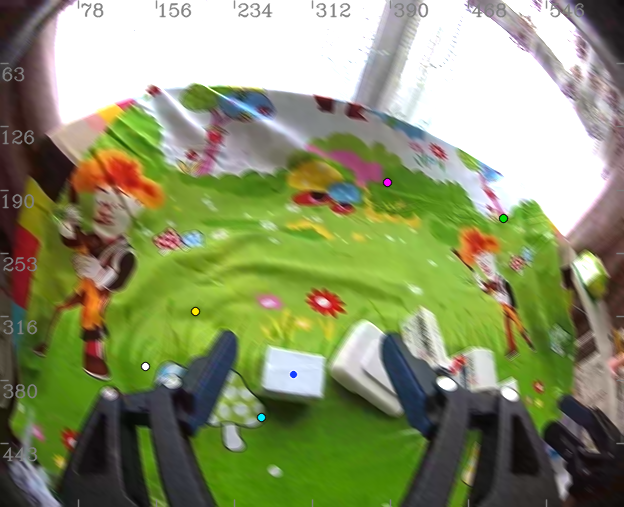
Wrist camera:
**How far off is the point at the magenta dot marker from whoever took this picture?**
I'd say 0.391 m.

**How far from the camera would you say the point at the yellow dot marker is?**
About 0.210 m.

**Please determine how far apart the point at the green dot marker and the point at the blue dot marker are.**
The distance is about 0.535 m.

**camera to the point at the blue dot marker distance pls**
Close to 0.158 m.

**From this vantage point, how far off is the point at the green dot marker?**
About 0.393 m.

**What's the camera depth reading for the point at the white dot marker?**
Roughly 0.159 m from the viewpoint.

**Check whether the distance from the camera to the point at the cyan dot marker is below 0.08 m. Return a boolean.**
False

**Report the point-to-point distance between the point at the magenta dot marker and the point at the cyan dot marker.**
0.398 m or so.

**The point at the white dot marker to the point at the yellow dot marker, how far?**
Roughly 0.073 m.

